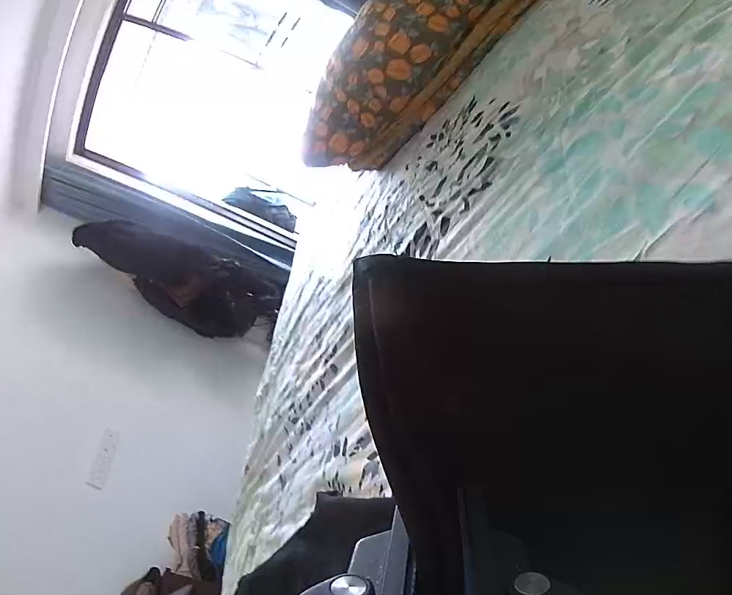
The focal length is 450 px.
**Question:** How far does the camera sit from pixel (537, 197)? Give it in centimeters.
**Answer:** 44.2 cm

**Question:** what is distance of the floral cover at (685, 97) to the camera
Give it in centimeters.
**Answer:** 28.9 cm

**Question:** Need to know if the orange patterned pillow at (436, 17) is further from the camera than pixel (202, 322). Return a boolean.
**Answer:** false

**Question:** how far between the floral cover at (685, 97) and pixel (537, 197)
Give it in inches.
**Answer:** 7.5 in

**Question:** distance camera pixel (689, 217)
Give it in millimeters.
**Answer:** 238 mm

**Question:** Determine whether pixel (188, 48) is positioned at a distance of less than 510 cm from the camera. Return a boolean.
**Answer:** true

